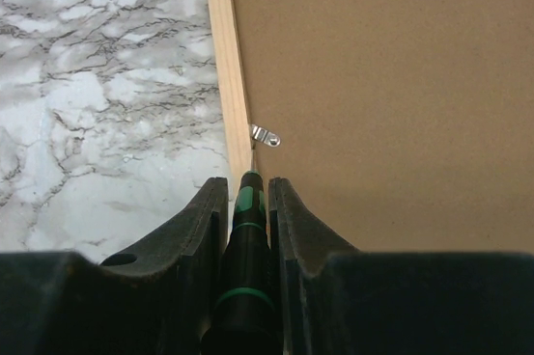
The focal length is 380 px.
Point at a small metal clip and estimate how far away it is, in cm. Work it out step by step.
Pixel: (260, 133)
Opposite edges: (251, 130), (279, 142)
Apparent size = sqrt((279 - 251)^2 + (142 - 130)^2) = 30 px
Physical size ≈ 1.9 cm
Distance from the camera = focal length * physical size / apparent size = 380 * 1.9 / 30 = 24.1 cm
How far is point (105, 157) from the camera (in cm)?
25.7
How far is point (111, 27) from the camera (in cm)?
26.1
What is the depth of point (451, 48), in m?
0.23
